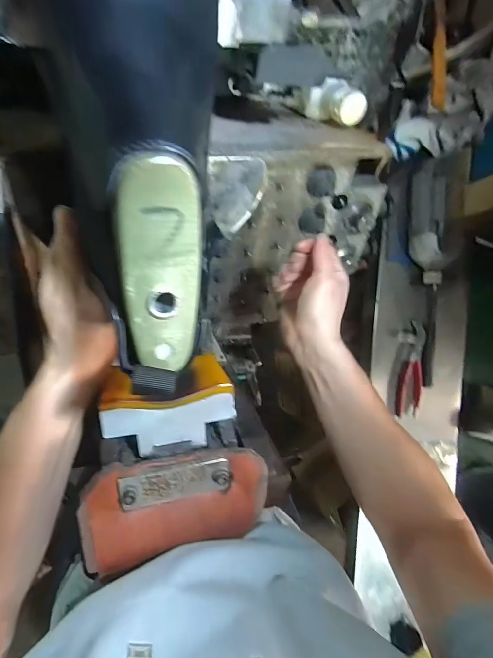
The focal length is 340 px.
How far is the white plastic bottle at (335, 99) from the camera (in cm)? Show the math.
Edges: (303, 103), (367, 103)
Actual size ≈ 9.2 cm
Apparent size = 367 − 303 = 64 px
Distance = focal length × actual size ÷ apparent size = 340 × 9.2 ÷ 64 = 48.9 cm
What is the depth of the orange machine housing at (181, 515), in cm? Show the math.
Edges: (78, 530), (267, 469)
Actual size ≈ 15.8 cm
Apparent size = √((267 − 78)² + (530 − 469)²) = 199 px
Distance = focal length × actual size ÷ apparent size = 340 × 15.8 ÷ 199 = 27.0 cm
